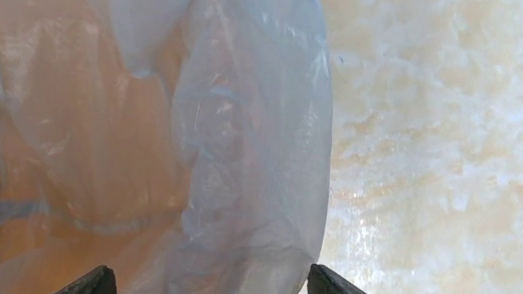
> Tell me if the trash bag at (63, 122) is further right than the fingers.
Nope.
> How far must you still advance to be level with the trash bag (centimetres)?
About 15.1 centimetres.
